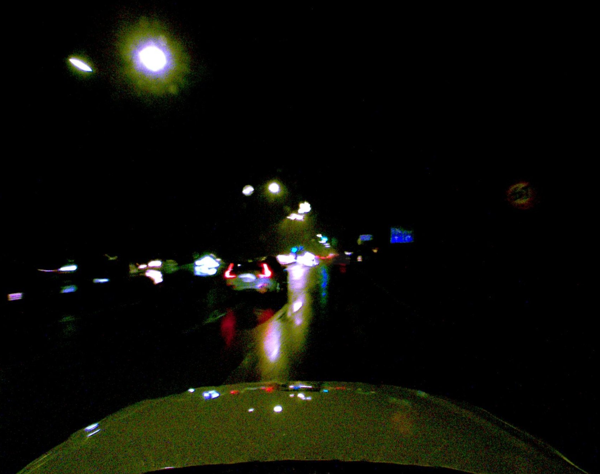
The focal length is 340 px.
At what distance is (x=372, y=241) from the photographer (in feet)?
224

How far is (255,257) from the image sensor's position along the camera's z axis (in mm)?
12020

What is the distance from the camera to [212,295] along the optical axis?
12.7m

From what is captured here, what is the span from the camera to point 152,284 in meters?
16.0

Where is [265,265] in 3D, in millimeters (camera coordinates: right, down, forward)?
(-1157, 946, 11360)

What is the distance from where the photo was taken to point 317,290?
586 inches

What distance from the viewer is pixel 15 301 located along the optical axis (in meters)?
9.62

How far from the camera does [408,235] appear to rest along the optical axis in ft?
59.4

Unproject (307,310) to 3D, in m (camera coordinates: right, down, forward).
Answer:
(0.19, 2.00, 9.34)

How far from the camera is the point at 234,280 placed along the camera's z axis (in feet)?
36.5

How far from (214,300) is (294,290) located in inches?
163

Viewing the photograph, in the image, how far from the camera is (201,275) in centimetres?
2252

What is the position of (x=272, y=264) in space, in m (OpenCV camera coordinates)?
(-0.92, 0.89, 11.15)
